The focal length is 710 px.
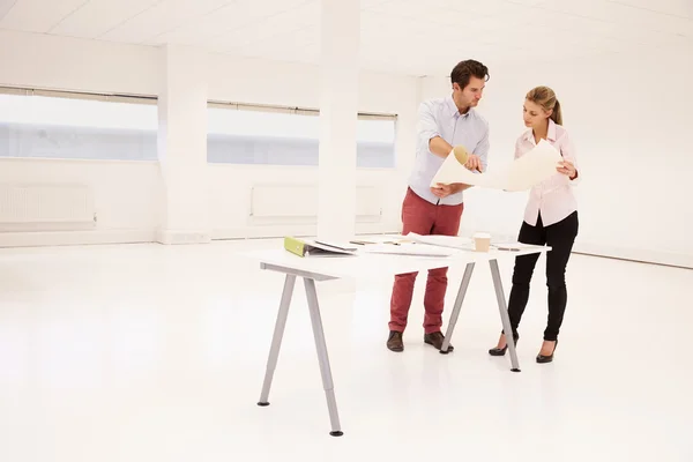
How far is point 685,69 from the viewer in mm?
7520

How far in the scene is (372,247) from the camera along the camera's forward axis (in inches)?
114

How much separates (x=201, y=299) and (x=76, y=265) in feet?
7.17

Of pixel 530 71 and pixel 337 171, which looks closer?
pixel 337 171

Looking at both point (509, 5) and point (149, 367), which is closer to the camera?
point (149, 367)

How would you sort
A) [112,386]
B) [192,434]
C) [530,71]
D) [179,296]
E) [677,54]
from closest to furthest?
1. [192,434]
2. [112,386]
3. [179,296]
4. [677,54]
5. [530,71]

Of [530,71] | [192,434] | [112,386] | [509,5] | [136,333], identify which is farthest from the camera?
[530,71]

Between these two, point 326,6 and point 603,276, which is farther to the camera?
point 603,276

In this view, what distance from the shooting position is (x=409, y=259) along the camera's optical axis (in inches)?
106

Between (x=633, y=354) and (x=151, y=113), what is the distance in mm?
6905

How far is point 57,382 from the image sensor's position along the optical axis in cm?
306

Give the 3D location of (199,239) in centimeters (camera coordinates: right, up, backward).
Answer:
(-183, -11, -885)

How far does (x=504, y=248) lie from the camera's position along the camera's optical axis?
10.2 feet

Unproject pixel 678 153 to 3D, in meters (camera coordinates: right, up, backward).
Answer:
(3.56, 0.84, -7.64)

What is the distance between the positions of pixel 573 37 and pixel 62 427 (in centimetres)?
649

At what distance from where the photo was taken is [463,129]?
3.70 metres

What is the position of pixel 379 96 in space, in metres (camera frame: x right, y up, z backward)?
(0.48, 1.97, -10.42)

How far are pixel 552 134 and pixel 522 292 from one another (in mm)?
840

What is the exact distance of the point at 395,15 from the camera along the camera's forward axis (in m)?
6.68

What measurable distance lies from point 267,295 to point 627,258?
4.77m

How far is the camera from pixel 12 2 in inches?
255

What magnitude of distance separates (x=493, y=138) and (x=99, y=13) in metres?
5.40

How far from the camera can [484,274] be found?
6566 millimetres
